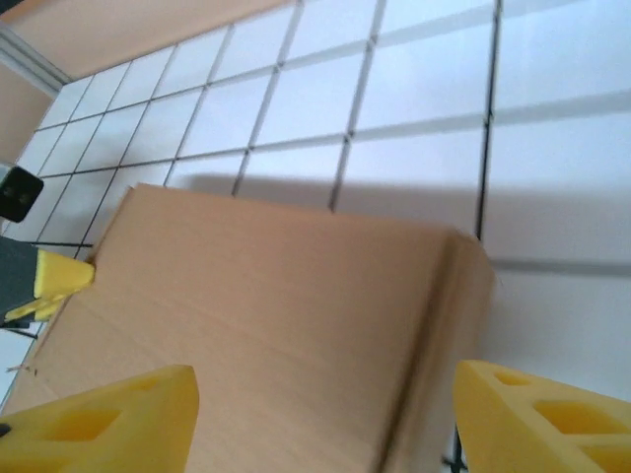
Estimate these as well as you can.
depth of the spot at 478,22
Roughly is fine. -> Around 0.29 m.
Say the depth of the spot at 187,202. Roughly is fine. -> Around 0.27 m.
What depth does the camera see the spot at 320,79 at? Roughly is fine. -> Around 0.35 m.
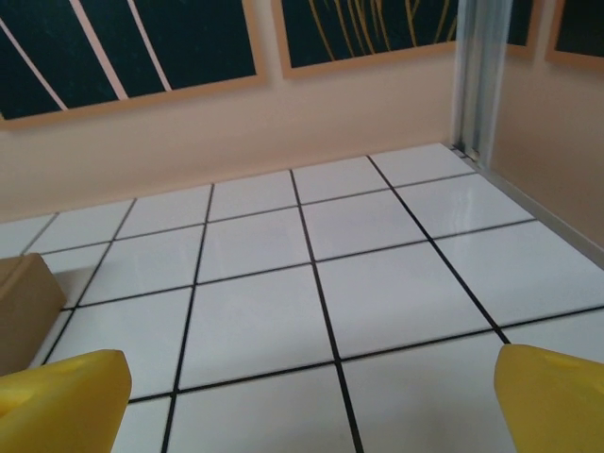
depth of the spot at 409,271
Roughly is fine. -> Around 0.28 m.
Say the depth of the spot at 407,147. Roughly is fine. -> Around 0.52 m.
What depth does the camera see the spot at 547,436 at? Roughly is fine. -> Around 0.07 m.
